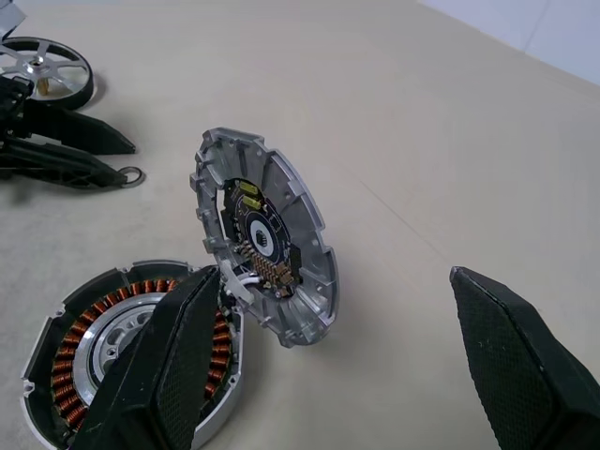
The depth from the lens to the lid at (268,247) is 5.9 in.
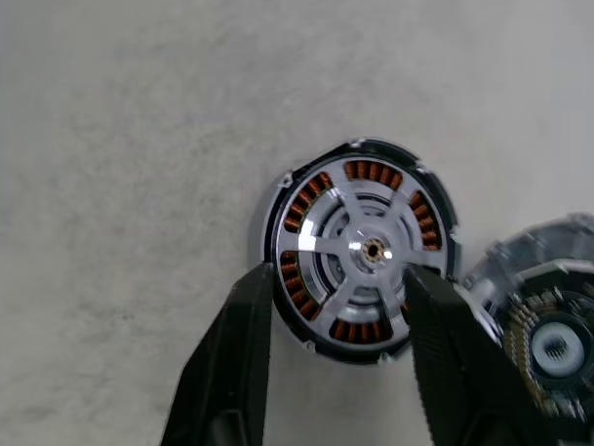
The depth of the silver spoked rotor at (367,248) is 5.4 in.
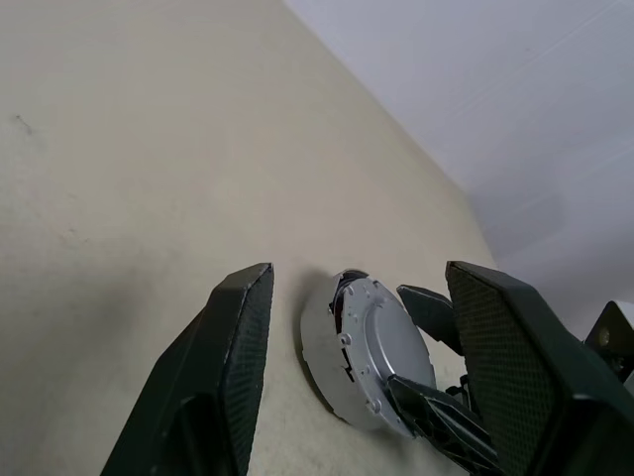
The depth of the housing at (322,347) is 7.5 in.
